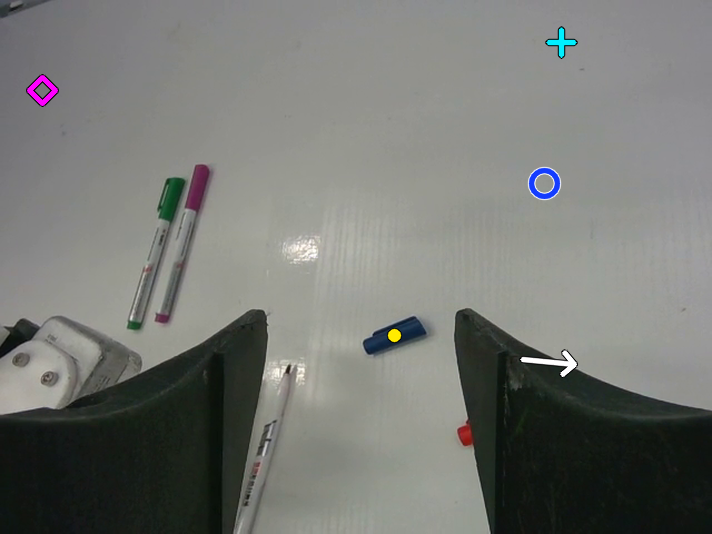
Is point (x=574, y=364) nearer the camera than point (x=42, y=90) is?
yes
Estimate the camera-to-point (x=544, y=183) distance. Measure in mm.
274 millimeters
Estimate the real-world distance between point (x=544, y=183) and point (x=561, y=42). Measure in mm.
103 millimeters
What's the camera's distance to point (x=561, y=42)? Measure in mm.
292 millimeters
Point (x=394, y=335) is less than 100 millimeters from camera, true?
no
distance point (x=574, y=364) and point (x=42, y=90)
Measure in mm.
661 millimeters
